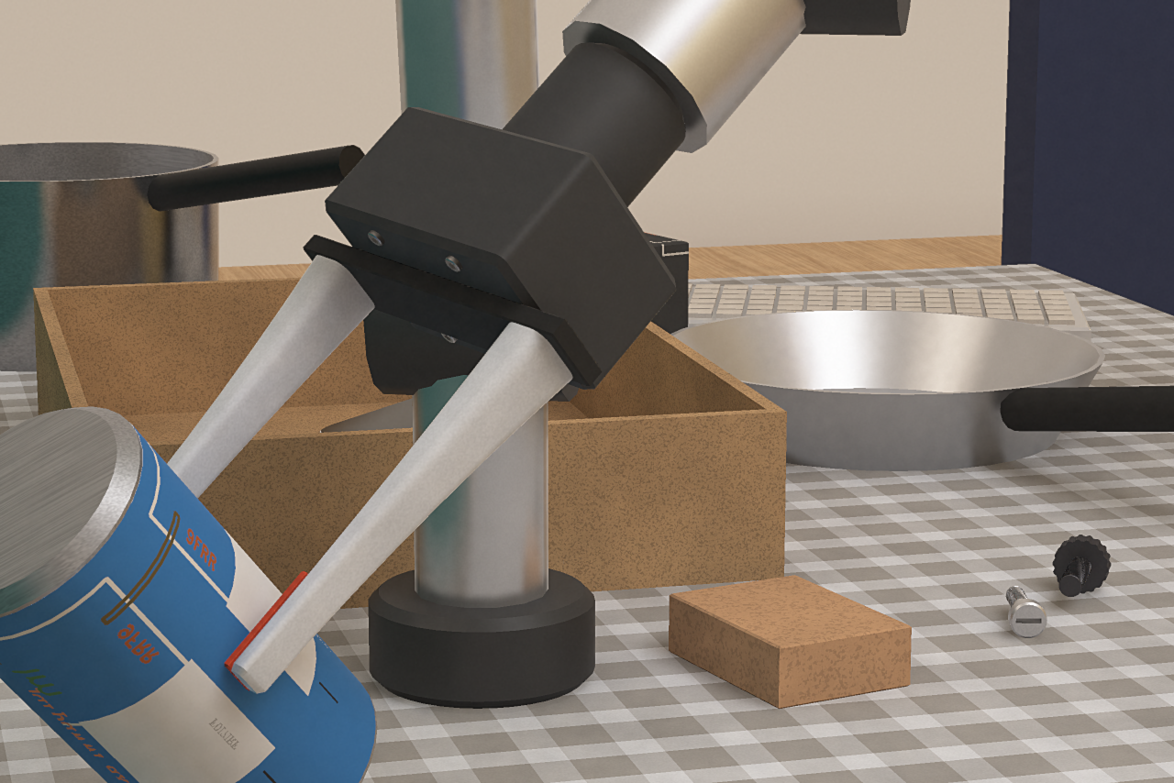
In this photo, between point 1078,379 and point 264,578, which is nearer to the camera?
point 264,578

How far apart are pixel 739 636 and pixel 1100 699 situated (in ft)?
0.46

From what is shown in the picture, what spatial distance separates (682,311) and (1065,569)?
0.48m

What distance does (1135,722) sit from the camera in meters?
1.03

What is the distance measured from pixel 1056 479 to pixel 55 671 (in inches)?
32.15

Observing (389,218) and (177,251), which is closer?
(389,218)

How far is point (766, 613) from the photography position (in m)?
1.08

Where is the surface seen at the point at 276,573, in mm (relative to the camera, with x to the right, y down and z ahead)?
(-130, 76, 1164)

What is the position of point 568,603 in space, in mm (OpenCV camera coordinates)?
(-7, 81, 1057)

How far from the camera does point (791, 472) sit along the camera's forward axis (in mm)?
1415

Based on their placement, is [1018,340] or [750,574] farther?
[1018,340]

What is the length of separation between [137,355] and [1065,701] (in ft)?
2.15

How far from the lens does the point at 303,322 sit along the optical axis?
76.8 cm

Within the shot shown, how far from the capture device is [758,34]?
77.1 centimetres

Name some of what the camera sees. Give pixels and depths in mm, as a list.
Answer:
- bolt (1080,565): 1182 mm
- pan (923,367): 1600 mm

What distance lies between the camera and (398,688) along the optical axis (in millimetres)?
1051

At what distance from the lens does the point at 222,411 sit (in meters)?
0.76

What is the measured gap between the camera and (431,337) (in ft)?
3.36
